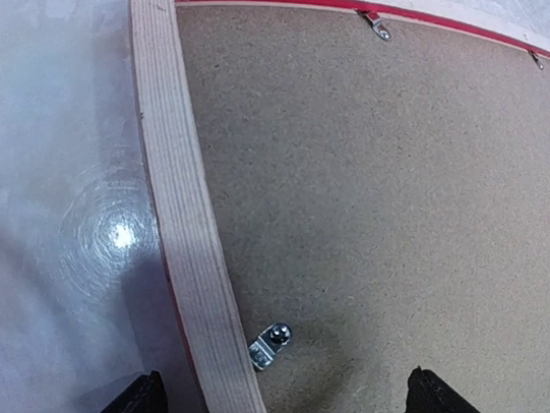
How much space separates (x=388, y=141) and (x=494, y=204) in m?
0.07

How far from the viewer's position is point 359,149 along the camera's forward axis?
124 millimetres

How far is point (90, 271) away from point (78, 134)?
4.3cm

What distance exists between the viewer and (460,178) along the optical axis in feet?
0.46

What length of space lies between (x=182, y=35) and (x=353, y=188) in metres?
0.08

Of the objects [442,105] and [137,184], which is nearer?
[137,184]

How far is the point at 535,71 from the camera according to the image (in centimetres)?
19.8

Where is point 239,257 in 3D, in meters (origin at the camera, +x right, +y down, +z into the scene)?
(-0.010, 0.015, 0.102)

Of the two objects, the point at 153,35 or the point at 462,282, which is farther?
the point at 462,282

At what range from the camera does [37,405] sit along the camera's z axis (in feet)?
0.27

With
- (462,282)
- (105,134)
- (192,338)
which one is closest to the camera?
(192,338)

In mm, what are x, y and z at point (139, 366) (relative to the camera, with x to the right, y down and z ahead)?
(-41, 48, 95)

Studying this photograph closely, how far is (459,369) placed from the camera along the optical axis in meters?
0.12

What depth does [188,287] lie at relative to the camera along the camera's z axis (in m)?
0.09

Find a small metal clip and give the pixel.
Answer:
[270,344]

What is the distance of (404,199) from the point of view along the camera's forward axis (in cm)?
12.7

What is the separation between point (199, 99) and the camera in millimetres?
107
